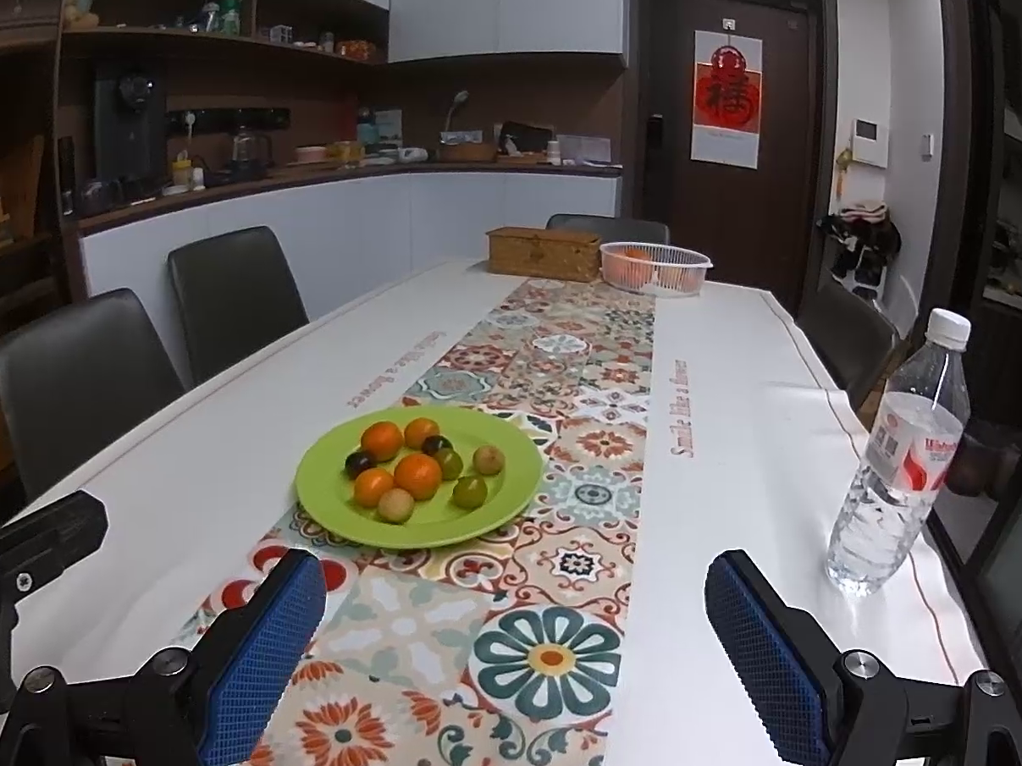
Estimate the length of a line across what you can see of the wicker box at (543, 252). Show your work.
True size ~ 26.0 cm
Edges: (489, 249), (599, 257)
Size in pixels = sqrt((599 - 489)**2 + (257 - 249)**2) = 110 px
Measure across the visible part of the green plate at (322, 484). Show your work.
True size ~ 21.7 cm
Edges: (295, 478), (540, 478)
Size in pixels = 540 - 295 = 245 px
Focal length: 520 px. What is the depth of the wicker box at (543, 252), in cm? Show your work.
Depth = focal length * true size / size in pixels = 520 * 26.0 / 110 = 122.9 cm
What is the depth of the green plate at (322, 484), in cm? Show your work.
Depth = focal length * true size / size in pixels = 520 * 21.7 / 245 = 46.1 cm
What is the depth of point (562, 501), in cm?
45.0
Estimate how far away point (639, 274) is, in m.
1.089
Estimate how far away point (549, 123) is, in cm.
213.3
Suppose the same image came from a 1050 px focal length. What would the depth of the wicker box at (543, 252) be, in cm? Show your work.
Depth = focal length * true size / size in pixels = 1050 * 26.0 / 110 = 248.2 cm
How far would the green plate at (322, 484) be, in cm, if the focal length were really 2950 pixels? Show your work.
Depth = focal length * true size / size in pixels = 2950 * 21.7 / 245 = 261.3 cm
